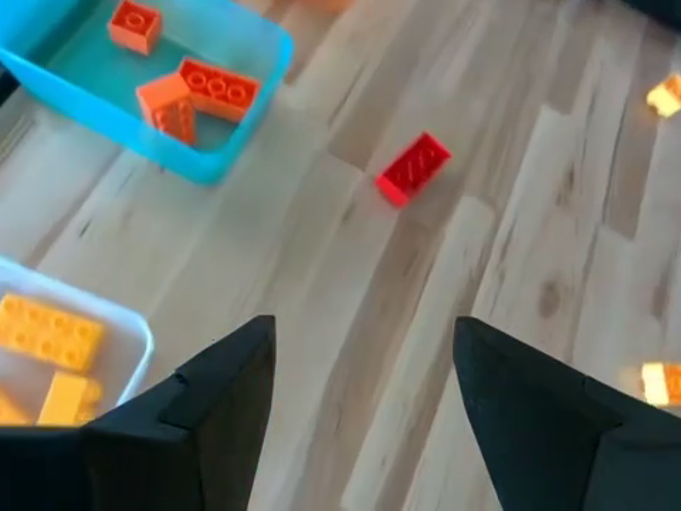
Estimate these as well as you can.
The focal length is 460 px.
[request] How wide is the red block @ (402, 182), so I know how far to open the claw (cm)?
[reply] Around 3.3 cm across.
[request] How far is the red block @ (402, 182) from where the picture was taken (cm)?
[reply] It's roughly 38.5 cm from the lens.
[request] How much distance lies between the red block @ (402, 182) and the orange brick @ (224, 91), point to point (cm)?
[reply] It comes to 16.2 cm.
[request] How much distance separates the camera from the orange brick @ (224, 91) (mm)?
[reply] Close to 370 mm.
